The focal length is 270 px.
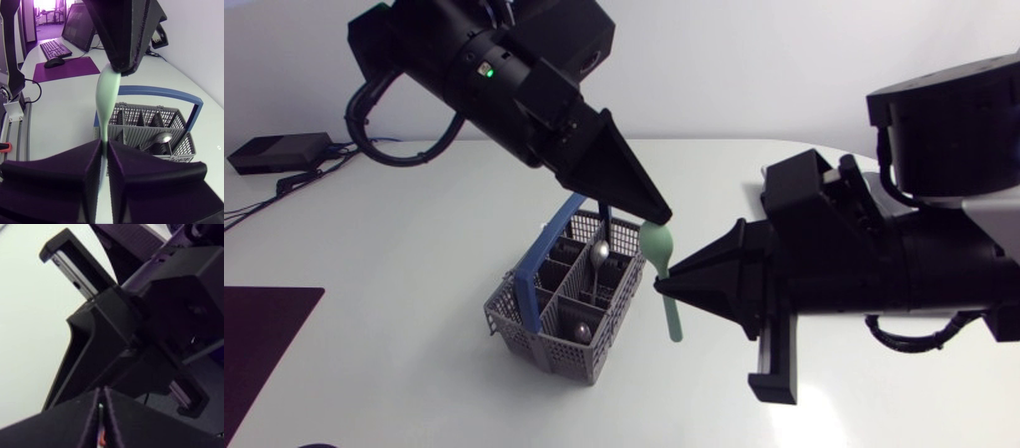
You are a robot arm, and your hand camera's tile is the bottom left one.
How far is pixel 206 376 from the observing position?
2.49m

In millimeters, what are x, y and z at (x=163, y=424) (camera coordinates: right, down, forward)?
(13, 22, 65)

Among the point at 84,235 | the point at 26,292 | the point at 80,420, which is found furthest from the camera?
the point at 84,235

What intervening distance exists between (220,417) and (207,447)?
2639mm

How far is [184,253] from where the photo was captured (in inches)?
5.92

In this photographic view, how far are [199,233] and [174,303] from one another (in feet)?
0.21

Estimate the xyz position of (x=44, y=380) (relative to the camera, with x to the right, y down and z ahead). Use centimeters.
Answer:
(-11.8, 7.9, 46.5)

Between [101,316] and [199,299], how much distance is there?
0.177 ft

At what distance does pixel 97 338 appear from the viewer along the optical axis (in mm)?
153

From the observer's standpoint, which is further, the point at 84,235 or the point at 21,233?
the point at 84,235

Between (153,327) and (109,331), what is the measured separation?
0.096 feet

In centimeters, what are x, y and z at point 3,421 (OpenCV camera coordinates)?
(-16.4, 13.1, 37.8)

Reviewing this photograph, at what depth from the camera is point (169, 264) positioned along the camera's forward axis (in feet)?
0.50

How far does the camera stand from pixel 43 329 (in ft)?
1.69

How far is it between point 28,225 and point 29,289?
8.09 inches

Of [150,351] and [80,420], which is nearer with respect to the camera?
[80,420]

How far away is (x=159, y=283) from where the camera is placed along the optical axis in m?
0.15

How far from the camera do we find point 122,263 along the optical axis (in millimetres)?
2231

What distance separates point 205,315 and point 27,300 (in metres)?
0.44

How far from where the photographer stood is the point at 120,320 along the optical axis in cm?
15.9

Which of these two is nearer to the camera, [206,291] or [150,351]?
[206,291]

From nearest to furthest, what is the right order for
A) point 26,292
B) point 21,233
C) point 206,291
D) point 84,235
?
point 206,291
point 26,292
point 21,233
point 84,235

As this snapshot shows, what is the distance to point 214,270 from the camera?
0.411 ft
